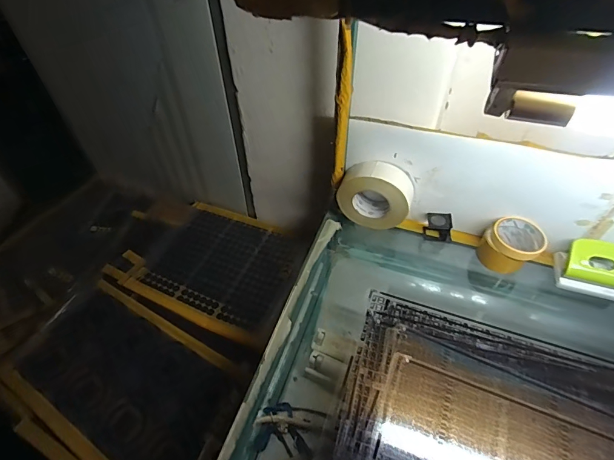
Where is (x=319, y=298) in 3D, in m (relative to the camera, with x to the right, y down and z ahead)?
(0.027, 0.170, 0.907)

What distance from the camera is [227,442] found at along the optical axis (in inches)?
21.59

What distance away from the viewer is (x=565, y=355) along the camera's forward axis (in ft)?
2.109

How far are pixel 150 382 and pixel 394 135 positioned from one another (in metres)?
0.751

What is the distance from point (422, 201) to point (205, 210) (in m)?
0.693

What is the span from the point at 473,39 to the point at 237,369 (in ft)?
2.550

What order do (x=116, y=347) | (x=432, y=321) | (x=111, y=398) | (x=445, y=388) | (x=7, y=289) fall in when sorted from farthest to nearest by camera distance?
1. (x=7, y=289)
2. (x=116, y=347)
3. (x=111, y=398)
4. (x=432, y=321)
5. (x=445, y=388)

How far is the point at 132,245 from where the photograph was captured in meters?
1.088

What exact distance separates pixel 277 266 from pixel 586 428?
696 millimetres

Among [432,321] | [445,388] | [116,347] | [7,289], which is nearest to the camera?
[445,388]

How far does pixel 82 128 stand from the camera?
1232 mm

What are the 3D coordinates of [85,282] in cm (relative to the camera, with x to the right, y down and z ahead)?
(-63.1, 14.9, 98.4)

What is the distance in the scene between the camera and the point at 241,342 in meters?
0.870

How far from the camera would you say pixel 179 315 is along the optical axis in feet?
3.018

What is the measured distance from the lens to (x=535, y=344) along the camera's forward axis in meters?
0.653

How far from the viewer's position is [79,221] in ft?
4.009

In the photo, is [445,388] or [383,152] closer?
[445,388]

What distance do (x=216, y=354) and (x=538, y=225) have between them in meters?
0.738

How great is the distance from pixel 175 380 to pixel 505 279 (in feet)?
2.643

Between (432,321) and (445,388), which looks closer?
(445,388)

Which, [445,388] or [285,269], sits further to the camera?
[285,269]

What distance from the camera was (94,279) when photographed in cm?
98.8

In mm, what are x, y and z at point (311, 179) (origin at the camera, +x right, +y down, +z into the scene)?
(8, -129, 931)
